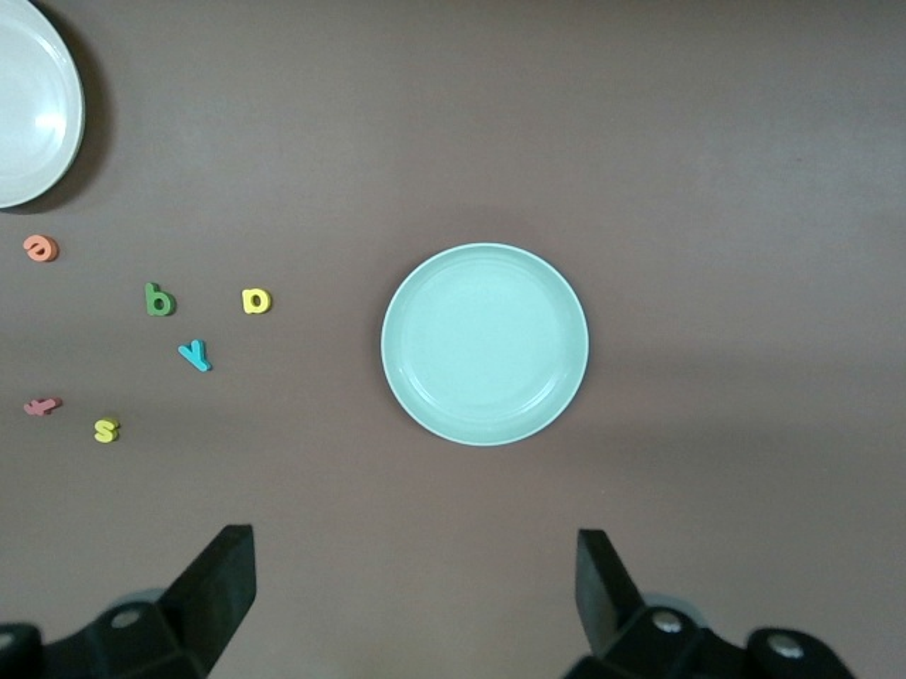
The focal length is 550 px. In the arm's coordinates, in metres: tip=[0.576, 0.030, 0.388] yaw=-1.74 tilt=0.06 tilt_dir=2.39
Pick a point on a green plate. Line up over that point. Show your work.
Green plate: at (486, 331)
Where the gripper would land: (453, 339)
Error right in the picture ≈ 0.032 m
Error up in the picture ≈ 0.007 m
Picture right, in the arm's axes = (cos(yaw), sin(yaw)) = (cos(-1.74), sin(-1.74)) = (-0.168, -0.986)
Picture up, in the arm's axes = (-sin(yaw), cos(yaw)) = (0.986, -0.168)
Move = error right · picture right + error up · picture up = 0.032 · (-0.168, -0.986) + 0.007 · (0.986, -0.168) = (0.002, -0.033) m
New position = tip + move = (0.576, 0.030) + (0.002, -0.033) = (0.578, -0.003) m
Distance to move = √(0.002² + (-0.033)²) = 0.033 m
Already lined up (within 0.02 m)? 0.033 ≥ 0.02, so no
